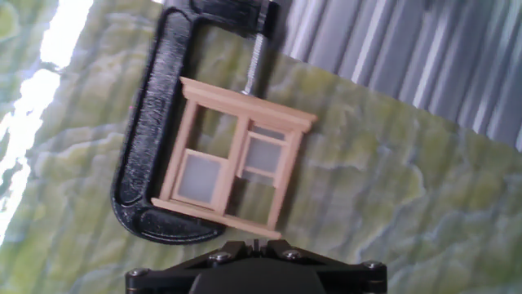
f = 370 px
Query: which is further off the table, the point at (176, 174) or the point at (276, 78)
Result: The point at (176, 174).
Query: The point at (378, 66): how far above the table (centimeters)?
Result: 0 centimeters.
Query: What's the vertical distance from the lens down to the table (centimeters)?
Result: 44 centimeters.
